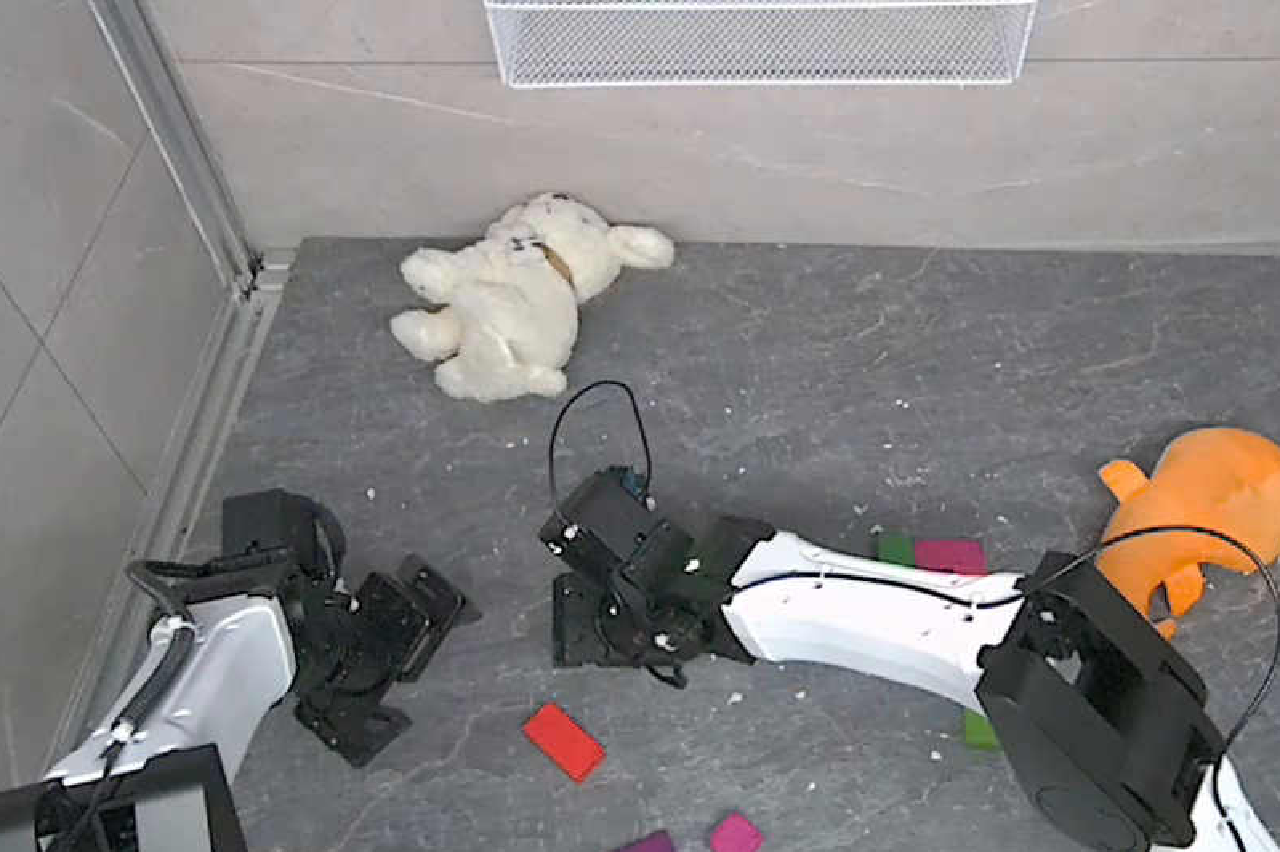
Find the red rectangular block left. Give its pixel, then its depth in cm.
(577, 751), 89.6 cm
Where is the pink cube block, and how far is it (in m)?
(736, 839), 0.851 m
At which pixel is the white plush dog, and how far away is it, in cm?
(497, 317), 104.6 cm
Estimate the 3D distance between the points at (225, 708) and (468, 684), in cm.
40.4
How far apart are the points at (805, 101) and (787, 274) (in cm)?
18.9
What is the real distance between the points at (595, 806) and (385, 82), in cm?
68.1
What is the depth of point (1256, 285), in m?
1.22
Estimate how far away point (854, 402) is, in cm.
111.5
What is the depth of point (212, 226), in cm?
122.2
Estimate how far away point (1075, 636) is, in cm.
61.5
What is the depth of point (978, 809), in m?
0.87
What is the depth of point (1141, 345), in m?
1.16
